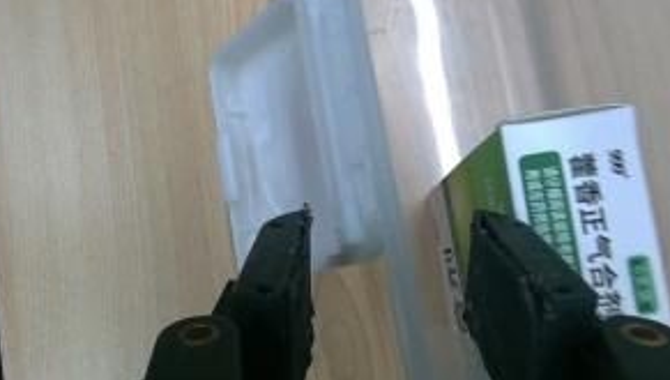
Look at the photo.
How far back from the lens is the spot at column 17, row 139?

20.6 centimeters.

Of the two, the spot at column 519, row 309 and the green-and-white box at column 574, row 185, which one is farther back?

The green-and-white box at column 574, row 185.

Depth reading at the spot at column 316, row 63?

10.4 centimeters.

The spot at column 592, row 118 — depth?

10.0 centimeters.

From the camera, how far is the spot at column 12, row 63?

21.2 centimeters.

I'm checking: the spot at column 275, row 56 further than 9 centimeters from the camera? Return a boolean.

True

